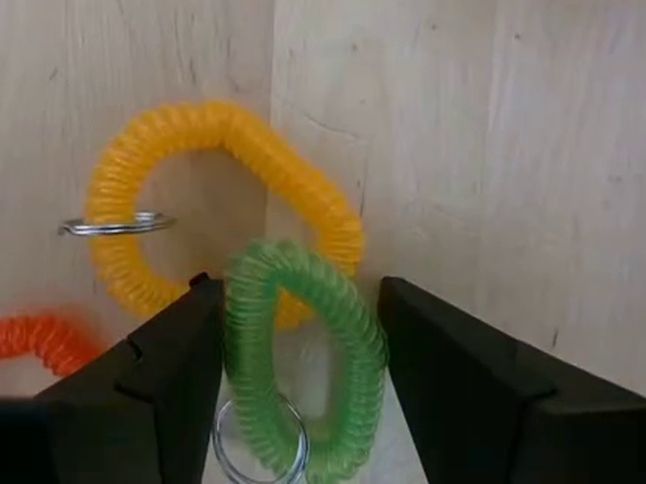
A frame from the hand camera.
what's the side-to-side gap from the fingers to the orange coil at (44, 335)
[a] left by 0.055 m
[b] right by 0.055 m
a
